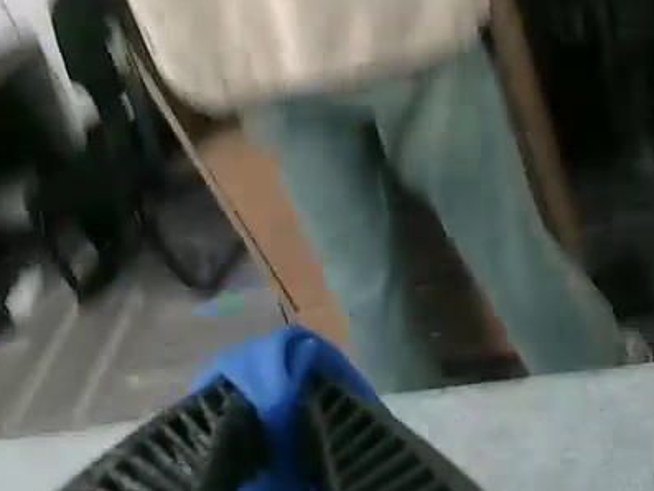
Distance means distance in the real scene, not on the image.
1. Tell me the distance between the spot at pixel x=646, y=15 and the spot at pixel x=639, y=332. A rough figure will do. Write numbers in words.
five hundred ninety millimetres
2. Compute the depth of the spot at pixel x=588, y=468 in camera coordinates. A rough figure will do. Write numbers in words.
three hundred eighty-five millimetres
3. Distance of the spot at pixel x=116, y=472 from the lens? A rough figure will do. Write numbers in words.
ninety-eight millimetres
4. How far away does the spot at pixel x=457, y=17 sit from the point where this was shot? A rough figure will do. Write numbers in words.
seven hundred thirty-five millimetres
